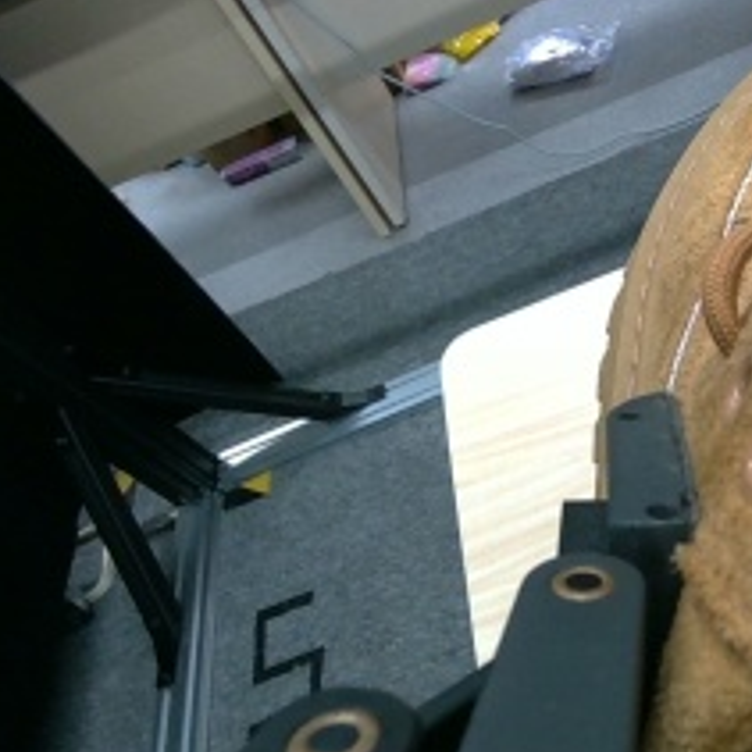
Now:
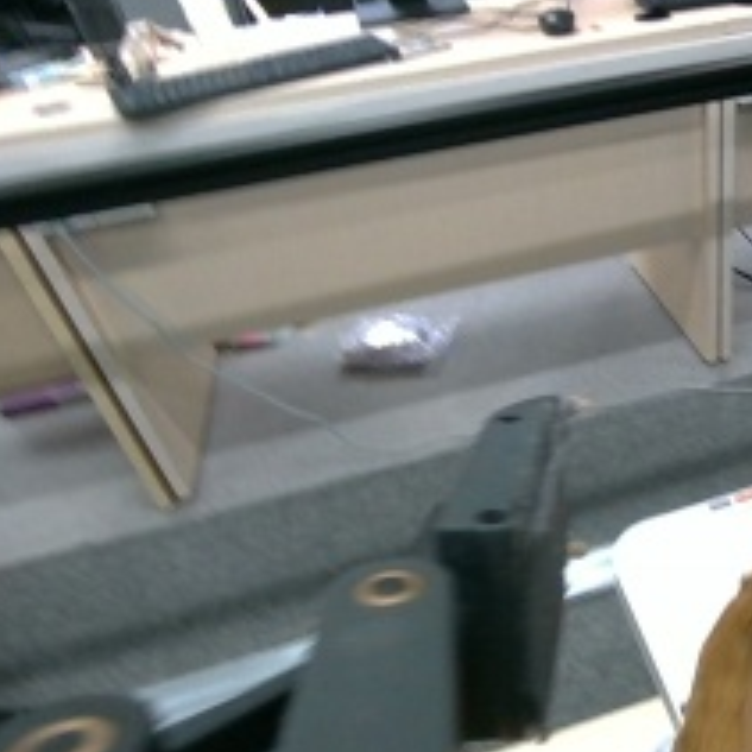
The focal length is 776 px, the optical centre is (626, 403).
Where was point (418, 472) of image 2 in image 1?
[606, 171]
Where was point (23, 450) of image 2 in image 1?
[255, 210]
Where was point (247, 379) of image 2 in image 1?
[427, 116]
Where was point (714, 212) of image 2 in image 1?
out of view
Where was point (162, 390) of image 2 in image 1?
[360, 124]
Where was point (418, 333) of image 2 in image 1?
[581, 42]
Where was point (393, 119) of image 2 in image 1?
out of view
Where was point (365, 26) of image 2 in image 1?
out of view
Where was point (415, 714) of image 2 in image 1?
on the gripper
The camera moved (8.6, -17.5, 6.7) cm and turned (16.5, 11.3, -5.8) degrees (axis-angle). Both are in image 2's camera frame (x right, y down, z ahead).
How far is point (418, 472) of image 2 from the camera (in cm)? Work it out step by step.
Same point in image 1: (606, 171)
Lens distortion: small
Without the rotation = (606, 171) rotated by (-16.5, -11.3, 5.8) degrees = (466, 390)
Disparity in y = 390 - 472 = -82 px
Pixels from centre = 390 - 403 = -13 px
Depth = (focal length * move down - pixels from centre * move ahead) / disparity = (776 * (-17.5) - (-13) * 6.7) / (-82) = (-13580 - (-87.1)) / (-82) = -13492.9 / (-82) = 164.5 cm
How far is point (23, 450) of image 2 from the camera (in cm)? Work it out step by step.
Same point in image 1: (255, 210)
Lens distortion: too large to triangulate
Estimated depth ≈ 180.4 cm
